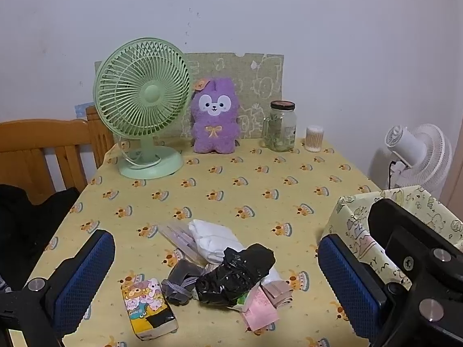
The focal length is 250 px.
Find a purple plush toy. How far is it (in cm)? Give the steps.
Position in the image: (213, 107)
Edge pixels: (214, 78), (216, 151)
Span in the image = √((216 - 214)² + (151 - 78)²) = 73 px
Physical span ≈ 21.9 cm
Distance = focal length × physical span / span in the image = 250 × 21.9 / 73 = 75.0 cm
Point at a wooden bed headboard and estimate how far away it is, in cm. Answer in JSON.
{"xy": [10, 147], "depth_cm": 73.6}
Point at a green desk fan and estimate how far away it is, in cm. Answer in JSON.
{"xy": [141, 87], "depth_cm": 45.3}
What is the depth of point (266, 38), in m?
0.692
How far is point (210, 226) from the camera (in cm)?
36.6
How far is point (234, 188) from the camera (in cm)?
54.5
